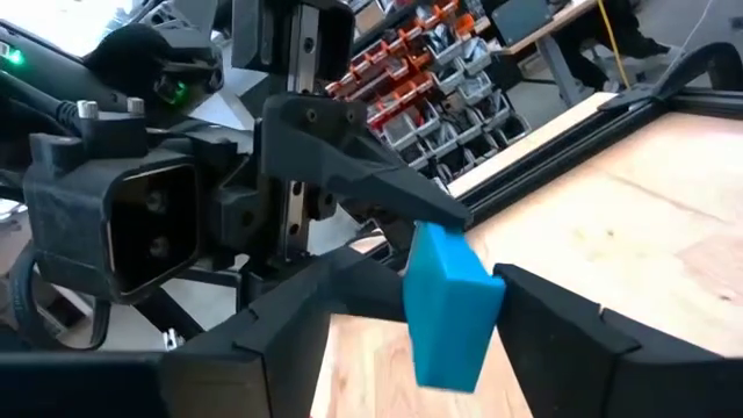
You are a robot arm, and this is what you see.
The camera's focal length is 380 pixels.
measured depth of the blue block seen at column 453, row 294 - 9.0 cm
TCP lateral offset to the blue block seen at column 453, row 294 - 0.9 cm right
